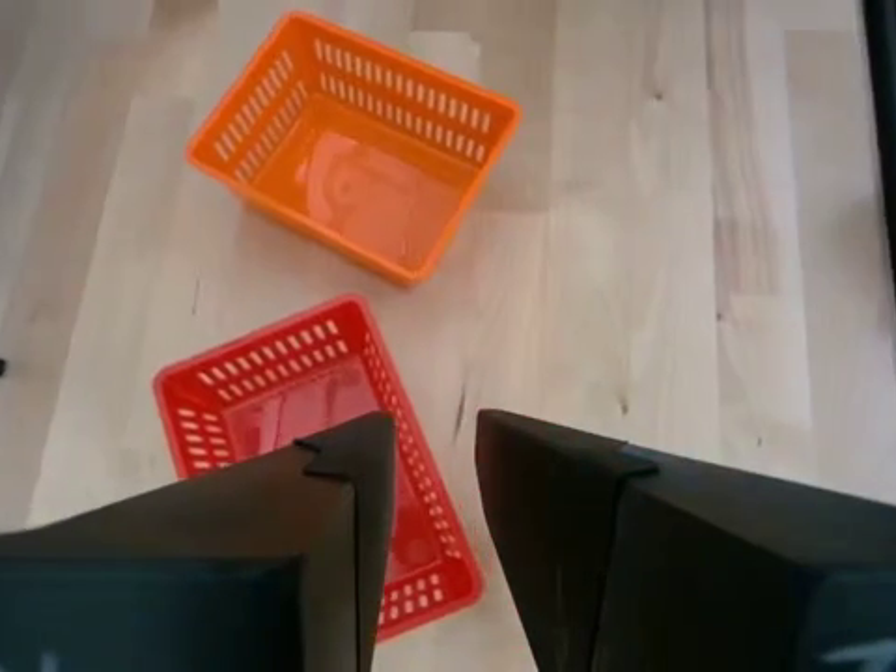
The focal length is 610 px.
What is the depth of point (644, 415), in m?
0.330
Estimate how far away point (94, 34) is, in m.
0.438
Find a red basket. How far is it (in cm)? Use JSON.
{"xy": [301, 376], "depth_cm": 34.7}
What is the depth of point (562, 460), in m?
0.077
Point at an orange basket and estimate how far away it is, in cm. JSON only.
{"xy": [351, 139], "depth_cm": 39.3}
